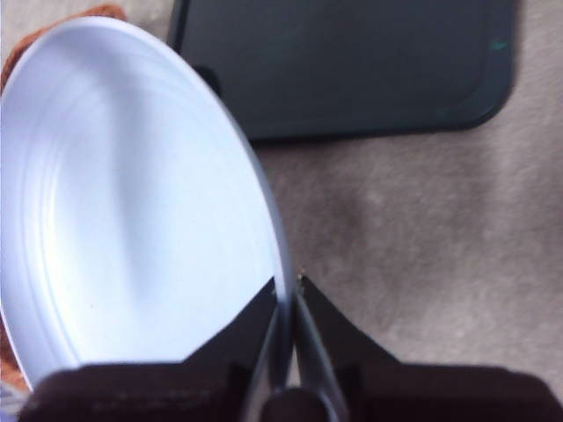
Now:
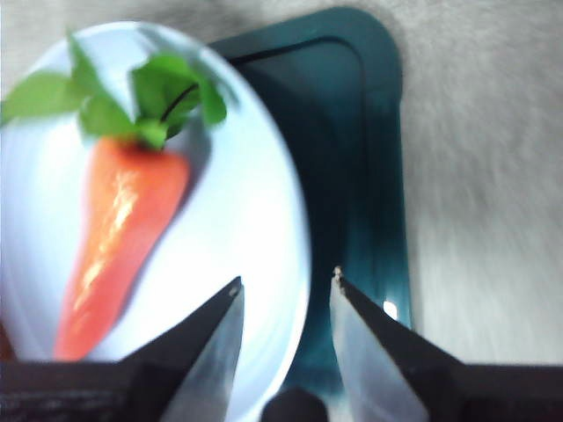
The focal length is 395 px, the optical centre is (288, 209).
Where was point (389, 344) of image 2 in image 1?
on the gripper
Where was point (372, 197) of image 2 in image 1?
out of view
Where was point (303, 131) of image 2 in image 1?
out of view
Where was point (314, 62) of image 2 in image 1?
out of view
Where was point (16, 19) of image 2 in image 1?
out of view
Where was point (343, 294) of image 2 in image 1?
on the gripper
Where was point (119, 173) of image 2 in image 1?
out of view
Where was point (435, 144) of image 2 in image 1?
out of view
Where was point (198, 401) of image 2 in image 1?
on the gripper
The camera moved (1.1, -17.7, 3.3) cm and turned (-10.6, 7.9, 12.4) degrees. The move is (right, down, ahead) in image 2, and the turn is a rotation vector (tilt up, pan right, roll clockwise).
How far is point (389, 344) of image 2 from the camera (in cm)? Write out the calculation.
Match in image 1: it moves with the camera, so can't triangulate
Depth: about 8.7 cm
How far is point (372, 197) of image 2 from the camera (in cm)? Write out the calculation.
Match in image 1: out of view, so can't triangulate
Depth: about 15.8 cm
